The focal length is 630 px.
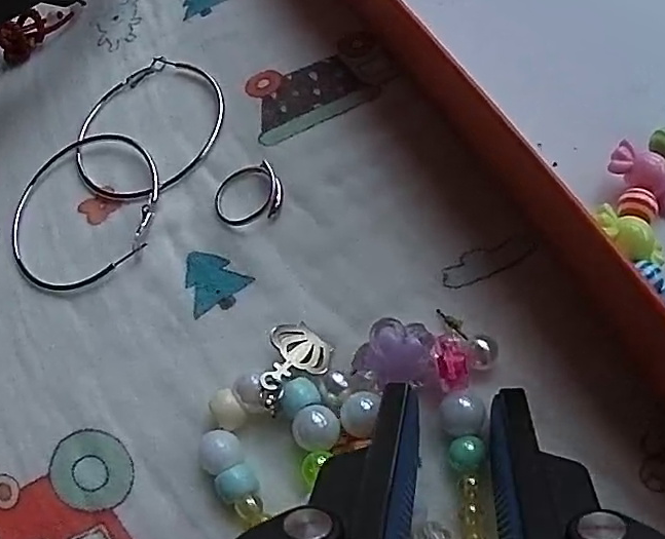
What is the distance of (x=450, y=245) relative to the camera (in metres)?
0.147

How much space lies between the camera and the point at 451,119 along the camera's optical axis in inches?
6.13

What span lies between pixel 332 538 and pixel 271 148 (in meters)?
0.114

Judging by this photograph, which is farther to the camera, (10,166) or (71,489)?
(10,166)

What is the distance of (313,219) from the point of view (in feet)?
0.514

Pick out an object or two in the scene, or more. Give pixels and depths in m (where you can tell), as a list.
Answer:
- pastel pearl-bead bracelet [324, 429]
- ring [220, 195]
- orange tray [447, 59]: 0.133 m

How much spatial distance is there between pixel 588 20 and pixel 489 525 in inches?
5.78

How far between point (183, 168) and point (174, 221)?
0.055 feet

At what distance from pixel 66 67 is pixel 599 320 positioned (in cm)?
19.0

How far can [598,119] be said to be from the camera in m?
0.154

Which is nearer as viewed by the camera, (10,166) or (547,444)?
(547,444)

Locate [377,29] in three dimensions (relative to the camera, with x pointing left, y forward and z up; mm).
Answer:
(-11, 172, 69)

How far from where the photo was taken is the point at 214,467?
131mm

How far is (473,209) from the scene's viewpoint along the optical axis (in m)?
0.150

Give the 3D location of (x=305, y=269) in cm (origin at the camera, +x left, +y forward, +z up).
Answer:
(0.6, 15.1, 0.0)

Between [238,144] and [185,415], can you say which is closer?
[185,415]

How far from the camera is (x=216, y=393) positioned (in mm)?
141

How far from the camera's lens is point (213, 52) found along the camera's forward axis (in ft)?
0.629
